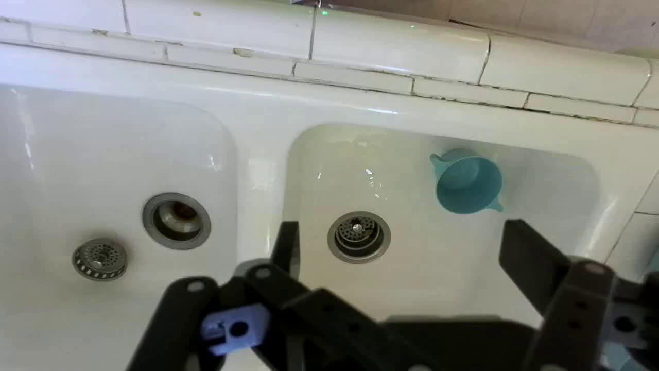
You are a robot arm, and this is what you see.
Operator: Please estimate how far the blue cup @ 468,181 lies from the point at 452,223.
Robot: 8.6cm
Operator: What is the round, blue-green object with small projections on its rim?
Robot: It is a small plastic-looking cup.
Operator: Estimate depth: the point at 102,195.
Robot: 63.5cm
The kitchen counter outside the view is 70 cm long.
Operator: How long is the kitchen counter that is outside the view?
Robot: 70 cm
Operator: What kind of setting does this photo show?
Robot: It shows a white double-basin sink with a white tiled edge.
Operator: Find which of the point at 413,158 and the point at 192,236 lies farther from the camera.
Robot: The point at 192,236
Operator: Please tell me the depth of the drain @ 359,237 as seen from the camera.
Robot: 67.2cm
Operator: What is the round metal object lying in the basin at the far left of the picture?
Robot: It is a sink strainer that has been taken out of the drain.
